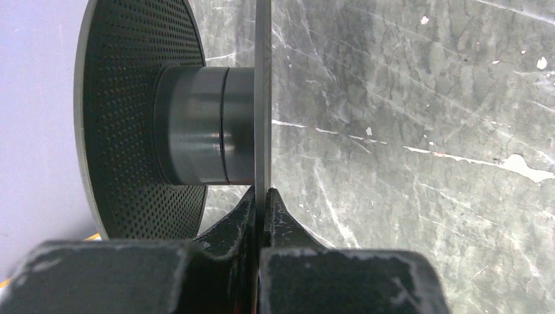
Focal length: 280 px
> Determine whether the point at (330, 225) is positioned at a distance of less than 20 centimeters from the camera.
nope
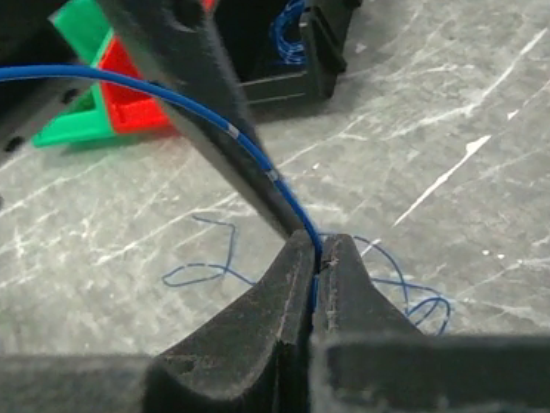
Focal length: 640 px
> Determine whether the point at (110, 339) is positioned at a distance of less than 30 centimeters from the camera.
nope
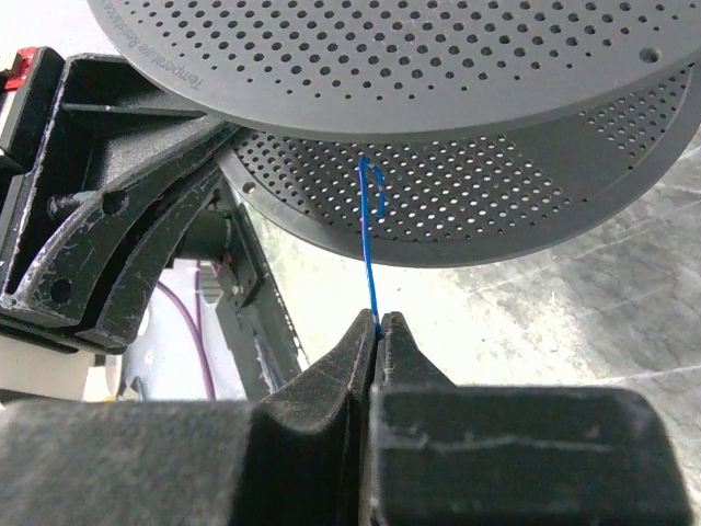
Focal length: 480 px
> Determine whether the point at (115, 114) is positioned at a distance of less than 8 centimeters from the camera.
nope
